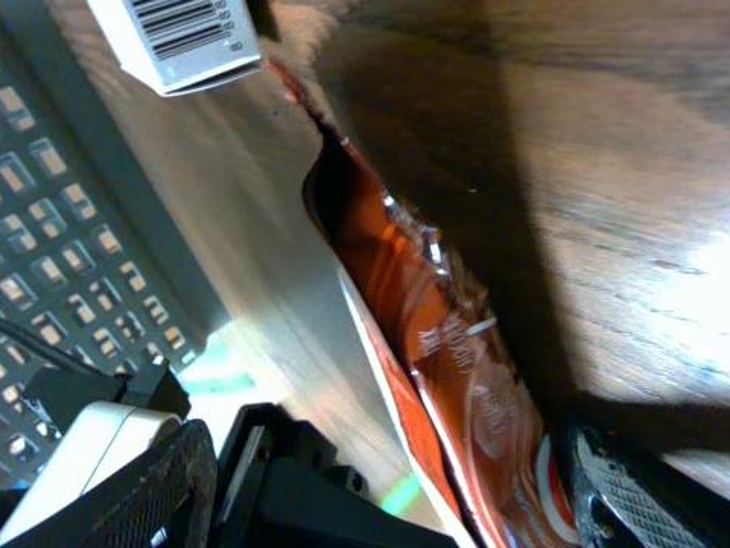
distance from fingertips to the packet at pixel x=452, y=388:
2.2 cm
